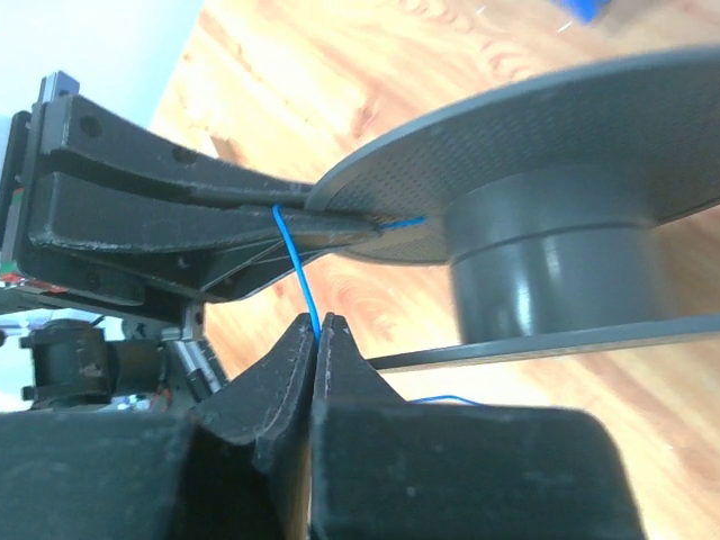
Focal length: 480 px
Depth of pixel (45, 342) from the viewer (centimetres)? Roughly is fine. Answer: 43 centimetres.
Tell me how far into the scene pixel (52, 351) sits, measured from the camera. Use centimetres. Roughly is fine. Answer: 43 centimetres.
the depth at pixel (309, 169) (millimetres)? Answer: 439 millimetres.
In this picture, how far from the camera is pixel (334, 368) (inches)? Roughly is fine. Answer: 4 inches.
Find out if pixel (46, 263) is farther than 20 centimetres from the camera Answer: No.
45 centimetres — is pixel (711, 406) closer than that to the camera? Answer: Yes.
